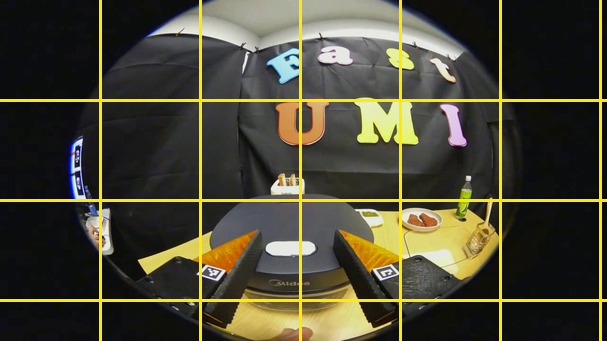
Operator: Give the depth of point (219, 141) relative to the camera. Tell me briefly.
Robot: Depth: 77.3 cm.
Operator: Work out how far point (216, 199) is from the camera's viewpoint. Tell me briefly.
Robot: It's 77.5 cm away.
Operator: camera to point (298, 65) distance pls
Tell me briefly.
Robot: Maybe 75.6 cm.
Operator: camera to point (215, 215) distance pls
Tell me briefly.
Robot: Around 76.5 cm.
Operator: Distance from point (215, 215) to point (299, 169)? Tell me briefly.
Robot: Estimated: 59.7 cm.
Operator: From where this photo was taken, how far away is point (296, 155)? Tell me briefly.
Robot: About 80.2 cm.
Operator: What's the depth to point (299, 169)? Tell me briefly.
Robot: It's 80.2 cm away.
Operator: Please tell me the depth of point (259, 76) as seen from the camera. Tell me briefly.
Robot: Its depth is about 82.6 cm.
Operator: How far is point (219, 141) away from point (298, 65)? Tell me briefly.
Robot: About 74.5 cm, straight-line.
